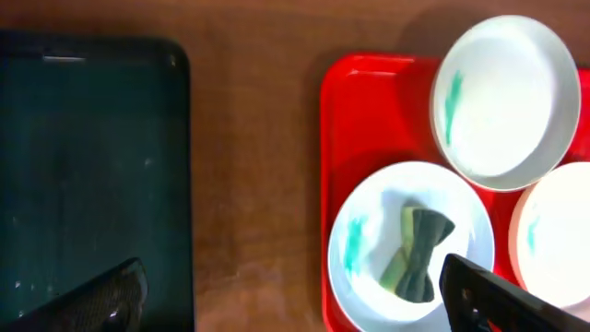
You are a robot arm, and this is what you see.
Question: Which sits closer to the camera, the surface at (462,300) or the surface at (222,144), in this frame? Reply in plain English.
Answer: Comparing how far the surface at (462,300) and the surface at (222,144) are from the camera, the nearer is the surface at (462,300).

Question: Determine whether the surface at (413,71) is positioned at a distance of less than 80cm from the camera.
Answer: yep

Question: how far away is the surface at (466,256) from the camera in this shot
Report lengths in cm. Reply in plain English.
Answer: The surface at (466,256) has a depth from the camera of 33.9cm.

